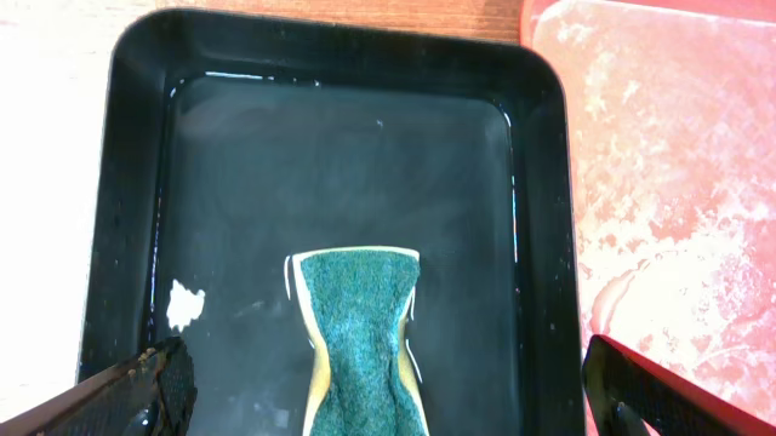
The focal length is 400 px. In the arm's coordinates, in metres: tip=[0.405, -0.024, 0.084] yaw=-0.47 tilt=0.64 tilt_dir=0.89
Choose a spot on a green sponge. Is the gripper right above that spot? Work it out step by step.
Green sponge: at (360, 339)
Spot straight below the gripper: (361, 329)
Error right in the picture ~ 0.000 m
Error up in the picture ~ -0.004 m
Picture right, in the arm's axes = (cos(yaw), sin(yaw)) = (cos(-0.47), sin(-0.47)) = (0.892, -0.453)
Picture up, in the arm's axes = (-sin(yaw), cos(yaw)) = (0.453, 0.892)
Move = error right * picture right + error up * picture up = 0.000 * (0.892, -0.453) + (-0.004) * (0.453, 0.892) = (-0.002, -0.004) m
New position = tip + move = (0.405, -0.024) + (-0.002, -0.004) = (0.403, -0.028) m
Length of the move = sqrt((-0.002)**2 + (-0.004)**2) = 0.004 m
Lined up (within 0.02 m)? 0.004 < 0.02, so yes
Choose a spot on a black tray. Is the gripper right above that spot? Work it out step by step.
Black tray: at (340, 145)
Spot straight below the gripper: (361, 329)
Error right in the picture ~ -0.009 m
Error up in the picture ~ 0.085 m
Picture right, in the arm's axes = (cos(yaw), sin(yaw)) = (cos(-0.47), sin(-0.47)) = (0.892, -0.453)
Picture up, in the arm's axes = (-sin(yaw), cos(yaw)) = (0.453, 0.892)
Move = error right * picture right + error up * picture up = -0.009 * (0.892, -0.453) + 0.085 * (0.453, 0.892) = (0.030, 0.080) m
New position = tip + move = (0.405, -0.024) + (0.030, 0.080) = (0.435, 0.056) m
Length of the move = sqrt(0.030**2 + 0.080**2) = 0.085 m
Lined up (within 0.02 m)? 0.085 >= 0.02, so no
